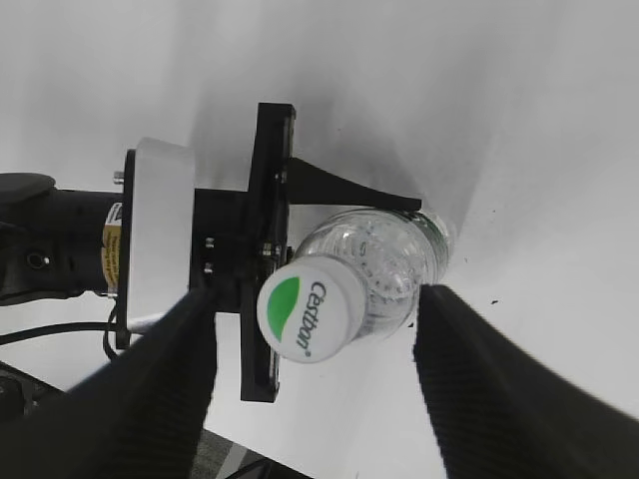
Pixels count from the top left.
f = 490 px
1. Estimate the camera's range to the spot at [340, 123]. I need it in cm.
32.0 cm
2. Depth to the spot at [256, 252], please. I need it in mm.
237 mm
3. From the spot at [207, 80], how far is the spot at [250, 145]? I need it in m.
0.056 m
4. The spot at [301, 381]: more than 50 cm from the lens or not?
no
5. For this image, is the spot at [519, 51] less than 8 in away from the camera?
no
